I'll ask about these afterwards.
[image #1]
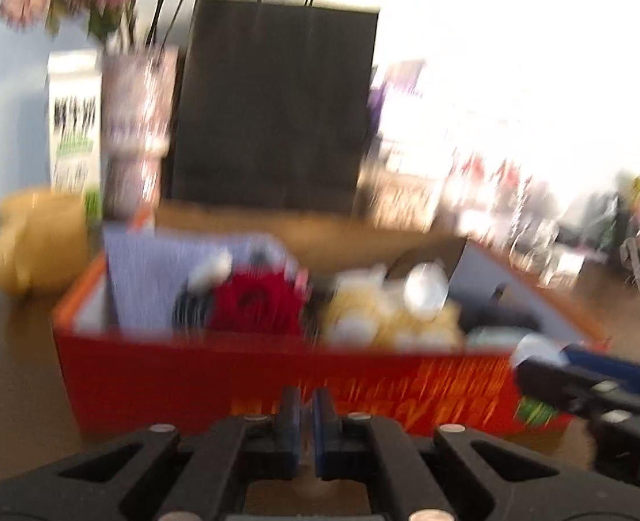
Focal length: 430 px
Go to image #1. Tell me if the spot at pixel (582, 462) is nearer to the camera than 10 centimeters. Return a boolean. false
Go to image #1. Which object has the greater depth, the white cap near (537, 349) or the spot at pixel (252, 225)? spot at pixel (252, 225)
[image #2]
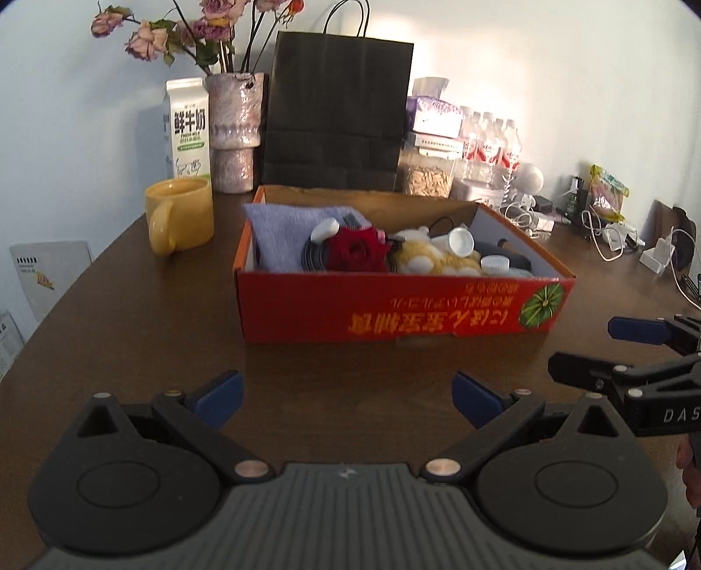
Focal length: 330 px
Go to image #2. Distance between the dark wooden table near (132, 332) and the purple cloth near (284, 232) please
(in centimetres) 17.5
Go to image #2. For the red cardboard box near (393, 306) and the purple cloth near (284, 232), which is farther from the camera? purple cloth
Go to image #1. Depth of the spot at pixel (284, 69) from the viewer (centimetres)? 52.9
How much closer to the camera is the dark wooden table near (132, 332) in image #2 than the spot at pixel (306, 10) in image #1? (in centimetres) 25.6
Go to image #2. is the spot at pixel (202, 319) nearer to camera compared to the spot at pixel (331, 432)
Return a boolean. false
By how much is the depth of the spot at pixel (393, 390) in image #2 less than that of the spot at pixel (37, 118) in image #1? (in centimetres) 36.5
